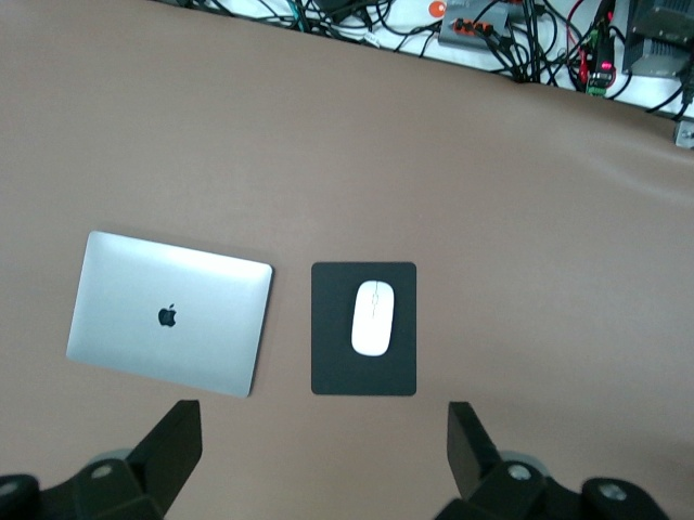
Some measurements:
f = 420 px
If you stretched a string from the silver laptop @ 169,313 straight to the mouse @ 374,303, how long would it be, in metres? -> Best guess: 0.32 metres.
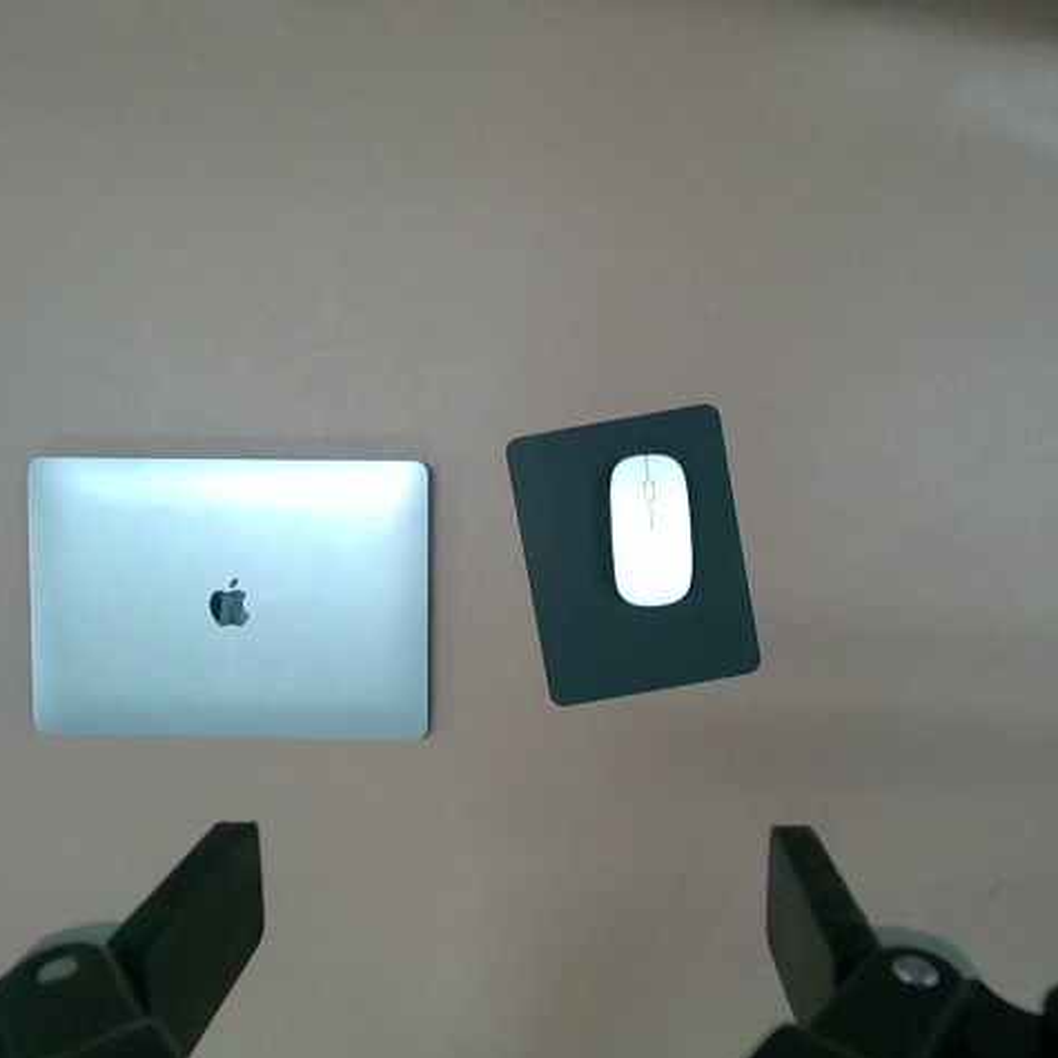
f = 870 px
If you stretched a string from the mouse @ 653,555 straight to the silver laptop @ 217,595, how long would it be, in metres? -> Best guess: 0.33 metres.
